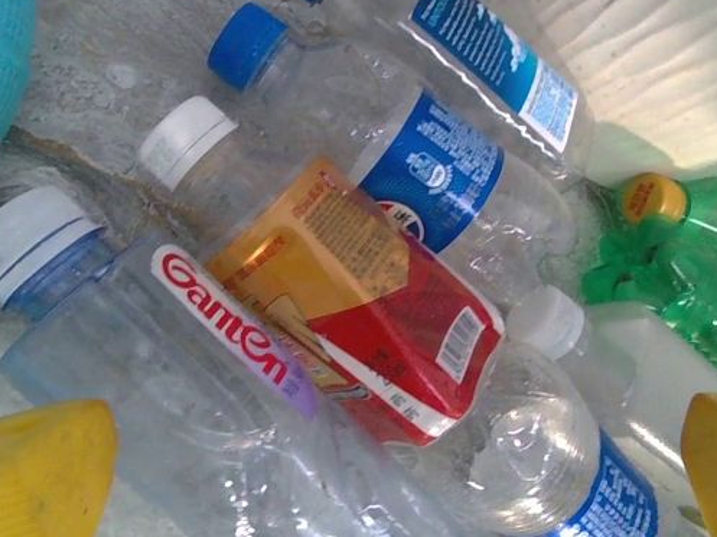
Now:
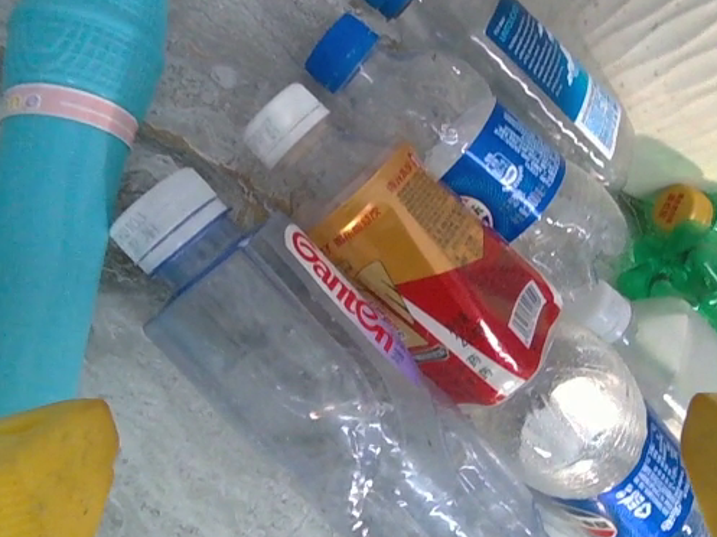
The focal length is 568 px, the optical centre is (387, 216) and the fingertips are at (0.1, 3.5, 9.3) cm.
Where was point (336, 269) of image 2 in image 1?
[231, 298]
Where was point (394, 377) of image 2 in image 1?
[284, 411]
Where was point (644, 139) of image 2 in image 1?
[606, 126]
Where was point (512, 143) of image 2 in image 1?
[439, 140]
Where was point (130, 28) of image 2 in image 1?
out of view
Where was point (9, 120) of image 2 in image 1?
out of view
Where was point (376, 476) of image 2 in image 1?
[262, 523]
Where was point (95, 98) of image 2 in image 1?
out of view
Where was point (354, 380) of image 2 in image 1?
[234, 418]
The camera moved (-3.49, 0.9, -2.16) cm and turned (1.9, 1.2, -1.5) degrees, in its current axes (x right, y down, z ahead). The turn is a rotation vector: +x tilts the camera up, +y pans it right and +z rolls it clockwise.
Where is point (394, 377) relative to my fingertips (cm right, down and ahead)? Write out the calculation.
Match in image 1: (284, 411)
Lens distortion: small
Corrected for the turn = (284, 411) rotated by (-1.9, -1.2, 1.5) degrees = (265, 430)
Parallax in x = 265 - 394 = -129 px
Pixels from centre = 265 - 387 = -122 px
Depth = (focal length × move right - pixels from centre × move ahead) / parallax = (568 × (-3.49) - (-122) × (-2.16)) / (-129) = (-1982.32 - 263.52) / (-129) = -2245.84 / (-129) = 17.4 cm
Right of the camera = (x - centre x) × depth / focal length = (394 - 387) × 17.4 / 568 = 0.2 cm
Down from the camera = (y - centre y) × depth / focal length = (377 - 216) × 17.4 / 568 = 4.9 cm
From the fingertips = (right, down, depth) - fingertips = (0.2, 4.9, 17.4) - (0.1, 3.5, 9.3) = (0.1, 1.4, 8.1) cm
Would the fingertips close on that exact spot? no
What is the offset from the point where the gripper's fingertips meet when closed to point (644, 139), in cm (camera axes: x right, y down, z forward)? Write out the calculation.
Match in image 1: (606, 126)
Lens distortion: small
Corrected for the turn = (606, 126) rotated by (-1.9, -1.2, 1.5) degrees = (593, 151)
Parallax in x = 593 - 644 = -51 px
Pixels from centre = 593 - 387 = 206 px
Depth = (focal length × move right - pixels from centre × move ahead) / parallax = (568 × (-3.49) - 206 × (-2.16)) / (-51) = (-1982.32 - (-444.96)) / (-51) = -1537.36 / (-51) = 30.1 cm
Right of the camera = (x - centre x) × depth / focal length = (644 - 387) × 30.1 / 568 = 13.6 cm
Down from the camera = (y - centre y) × depth / focal length = (139 - 216) × 30.1 / 568 = -4.1 cm
From the fingertips = (right, down, depth) - fingertips = (13.6, -4.1, 30.1) - (0.1, 3.5, 9.3) = (13.5, -7.6, 20.8) cm
Would the fingertips close on that exact spot? no
